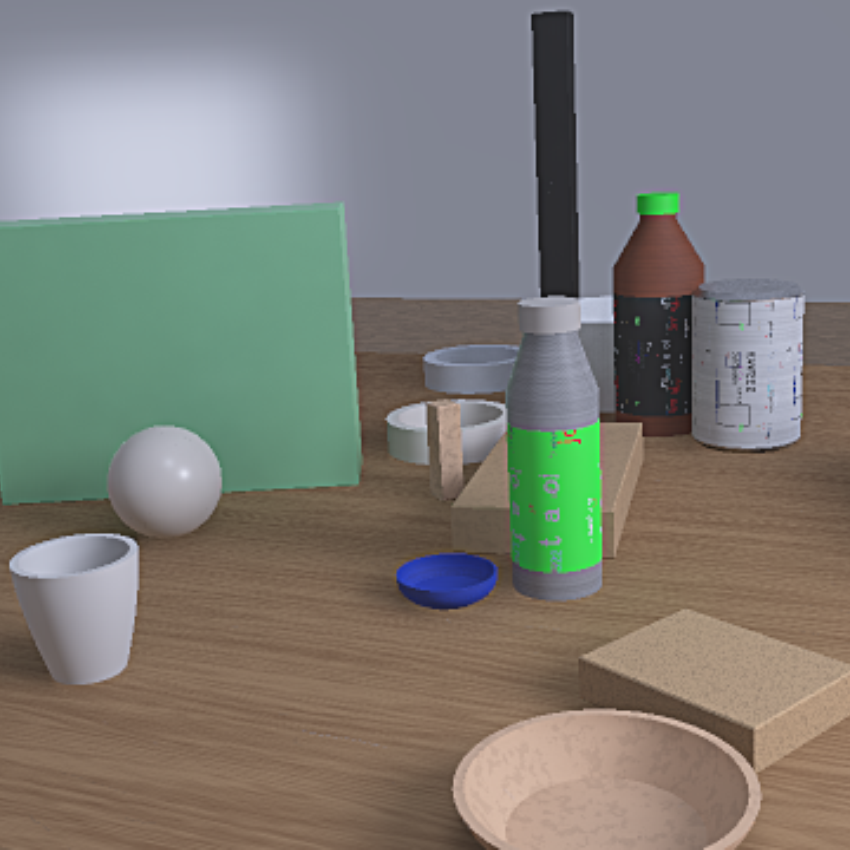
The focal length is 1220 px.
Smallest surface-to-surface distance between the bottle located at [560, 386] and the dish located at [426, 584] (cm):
0.9
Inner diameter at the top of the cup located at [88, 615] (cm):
4.8
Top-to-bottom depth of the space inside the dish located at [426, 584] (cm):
1.0
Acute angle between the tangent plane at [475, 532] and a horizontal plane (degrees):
90
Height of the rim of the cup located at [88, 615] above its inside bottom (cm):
5.2
